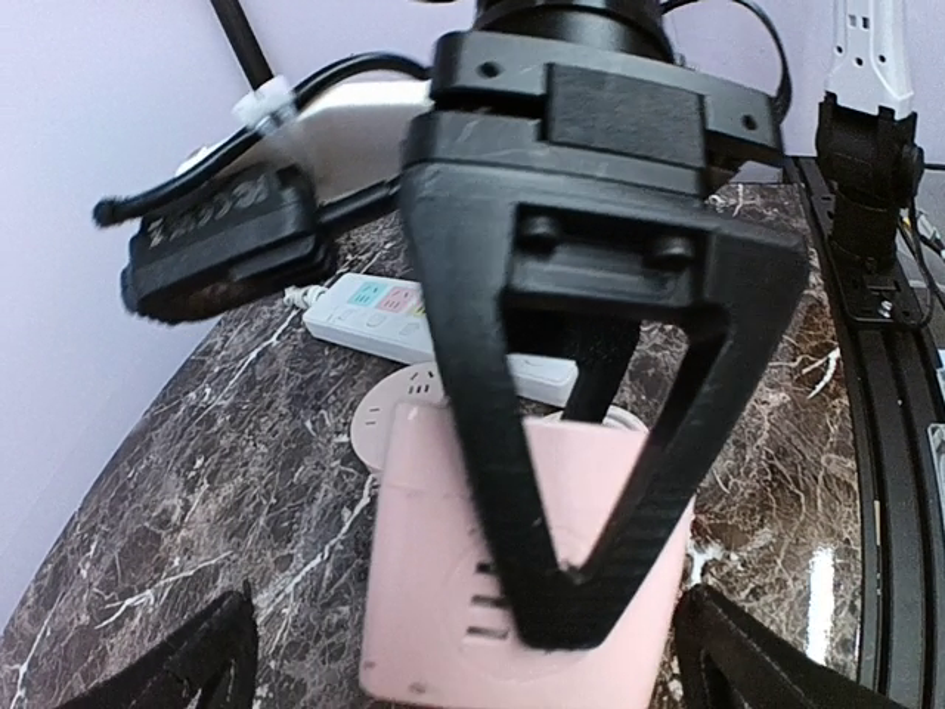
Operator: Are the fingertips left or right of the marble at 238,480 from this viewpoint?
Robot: right
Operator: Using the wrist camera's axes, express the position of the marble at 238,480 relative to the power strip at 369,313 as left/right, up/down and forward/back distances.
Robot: 4 inches to the left, then 6 inches down, then 3 inches back
